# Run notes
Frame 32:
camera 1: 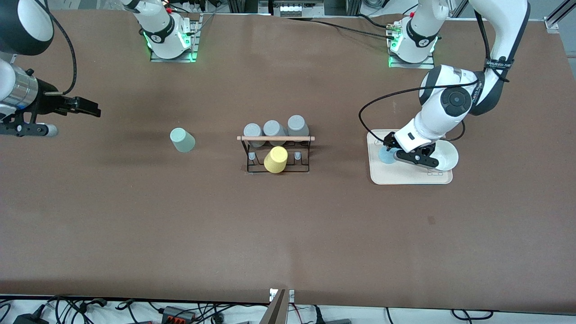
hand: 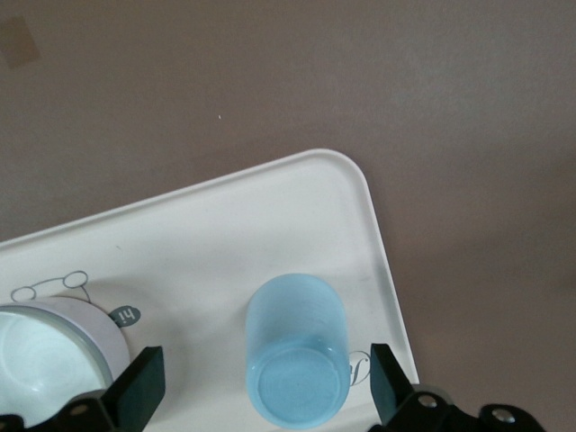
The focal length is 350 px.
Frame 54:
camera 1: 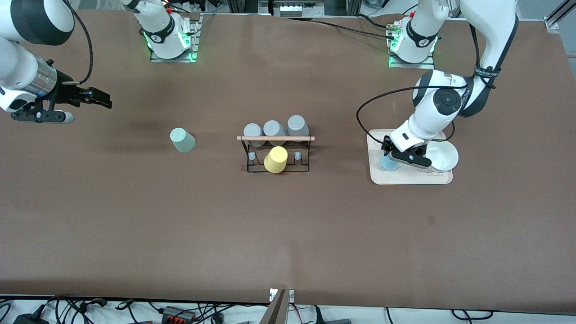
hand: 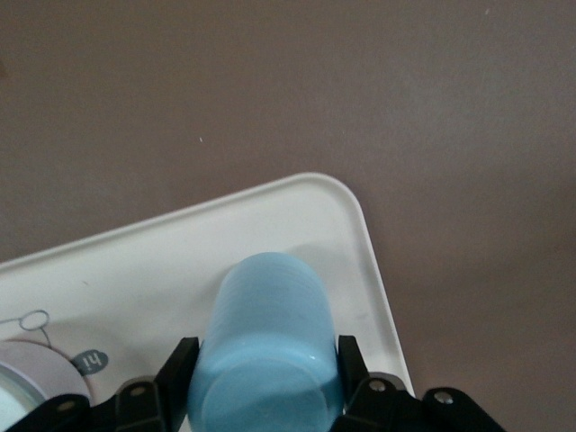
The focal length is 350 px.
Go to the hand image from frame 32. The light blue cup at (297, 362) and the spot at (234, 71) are 19 centimetres apart.
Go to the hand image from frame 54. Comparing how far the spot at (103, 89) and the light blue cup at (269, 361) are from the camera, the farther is the spot at (103, 89).
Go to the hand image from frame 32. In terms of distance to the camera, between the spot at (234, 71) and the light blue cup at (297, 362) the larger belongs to the spot at (234, 71).
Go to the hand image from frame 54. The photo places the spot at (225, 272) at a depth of 23 centimetres.
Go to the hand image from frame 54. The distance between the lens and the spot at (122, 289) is 23 centimetres.
